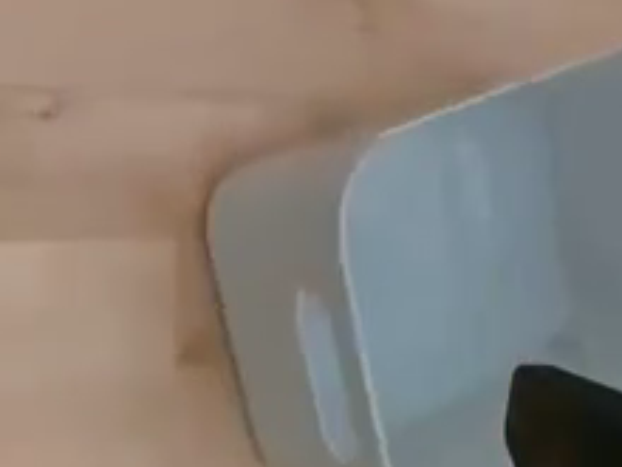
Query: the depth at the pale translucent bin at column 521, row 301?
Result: 428 mm.
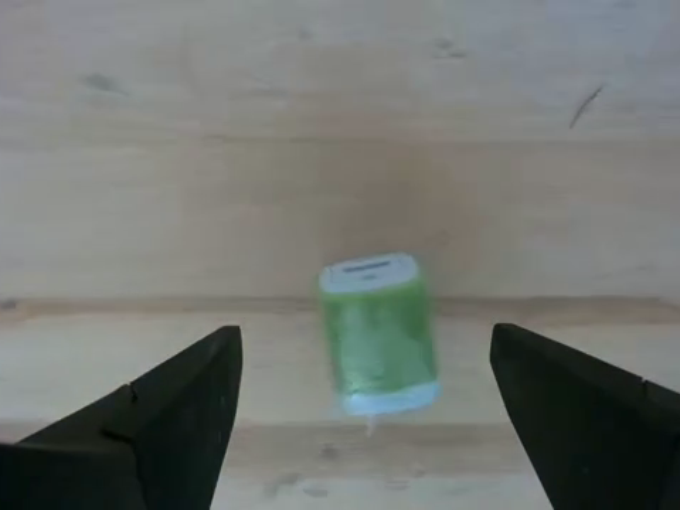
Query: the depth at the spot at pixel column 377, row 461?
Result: 175 mm.
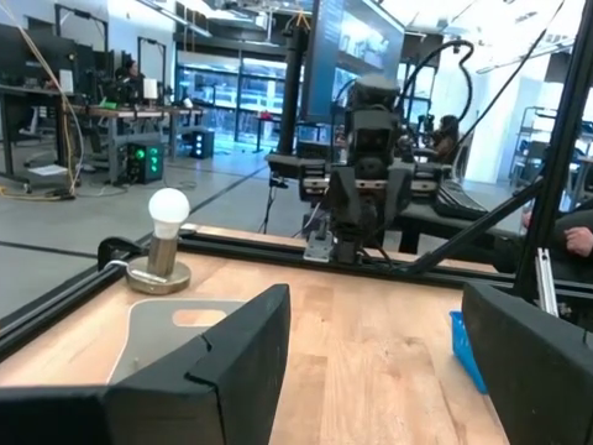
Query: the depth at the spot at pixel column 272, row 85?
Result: 5631 mm.
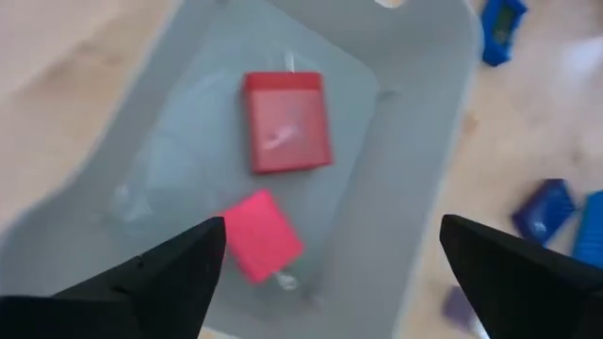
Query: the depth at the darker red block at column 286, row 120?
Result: 172 mm.
